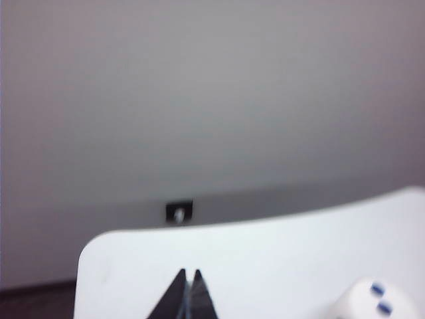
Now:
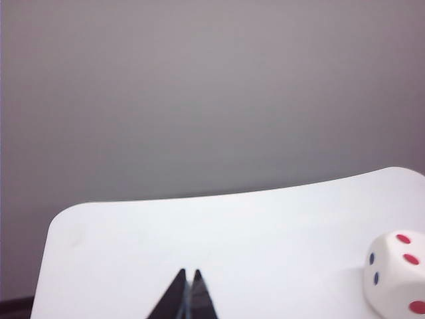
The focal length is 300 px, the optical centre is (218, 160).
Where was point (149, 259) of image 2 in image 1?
hidden
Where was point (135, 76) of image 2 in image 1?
[154, 90]
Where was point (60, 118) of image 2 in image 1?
[81, 130]
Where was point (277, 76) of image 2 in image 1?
[298, 88]
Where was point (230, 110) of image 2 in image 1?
[247, 121]
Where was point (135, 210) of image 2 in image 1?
[156, 242]
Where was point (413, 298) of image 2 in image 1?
out of view
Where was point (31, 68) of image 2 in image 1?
[52, 84]
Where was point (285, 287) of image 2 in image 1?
out of view
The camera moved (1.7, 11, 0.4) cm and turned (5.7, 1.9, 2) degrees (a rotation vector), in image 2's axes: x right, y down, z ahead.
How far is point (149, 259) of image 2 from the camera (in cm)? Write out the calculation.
Same point in image 1: hidden, so can't triangulate
Estimated depth ~ 39.3 cm
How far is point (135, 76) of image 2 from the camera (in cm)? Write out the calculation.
Same point in image 1: (154, 90)
Lens distortion: small
Corrected for the turn = (154, 90) rotated by (-5.7, -1.9, -2) degrees = (143, 123)
Shift in y = 123 - 76 = 47 px
Pixels from centre = 123 - 160 = -37 px
Depth = (focal length * move down - pixels from centre * move ahead) / shift = (300 * 11 - (-37) * 0.4) / 47 = (3300 - (-14.8)) / 47 = 3314.8 / 47 = 70.5 cm
